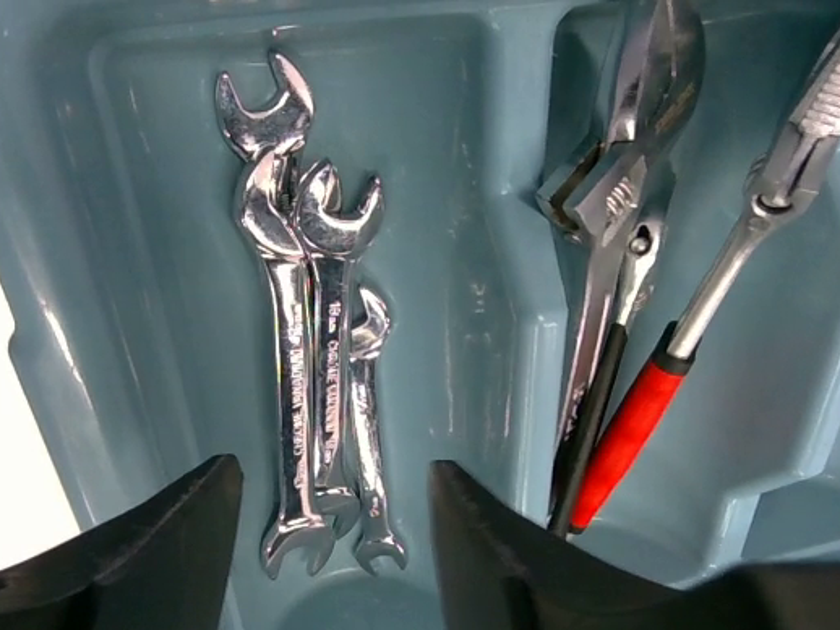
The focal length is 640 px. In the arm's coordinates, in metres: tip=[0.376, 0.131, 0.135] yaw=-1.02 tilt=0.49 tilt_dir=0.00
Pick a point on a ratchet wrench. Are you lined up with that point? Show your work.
Ratchet wrench: at (784, 182)
Spot straight below the gripper: (274, 331)
Gap right in the image ≈ 0.134 m
Gap up in the image ≈ 0.058 m
Image right, in the arm's axes = (cos(yaw), sin(yaw)) = (cos(-1.02), sin(-1.02)) = (0.523, -0.852)
Image up, in the arm's axes = (-sin(yaw), cos(yaw)) = (0.852, 0.523)
Move = gap right · image right + gap up · image up = 0.134 · (0.523, -0.852) + 0.058 · (0.852, 0.523) = (0.119, -0.084) m
New position = tip + move = (0.376, 0.131) + (0.119, -0.084) = (0.495, 0.047) m
Distance to move = √(0.119² + (-0.084)²) = 0.146 m
Lined up (within 0.02 m)? 0.146 ≥ 0.02, so no
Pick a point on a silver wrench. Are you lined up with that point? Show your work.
Silver wrench: at (381, 541)
Spot straight below the gripper: (274, 331)
Gap right in the image ≈ 0.046 m
Gap up in the image ≈ -0.114 m
Image right, in the arm's axes = (cos(yaw), sin(yaw)) = (cos(-1.02), sin(-1.02)) = (0.523, -0.852)
Image up, in the arm's axes = (-sin(yaw), cos(yaw)) = (0.852, 0.523)
Move = gap right · image right + gap up · image up = 0.046 · (0.523, -0.852) + (-0.114) · (0.852, 0.523) = (-0.073, -0.099) m
New position = tip + move = (0.376, 0.131) + (-0.073, -0.099) = (0.303, 0.032) m
Distance to move = √((-0.073)² + (-0.099)²) = 0.123 m
Lined up (within 0.02 m)? 0.123 ≥ 0.02, so no
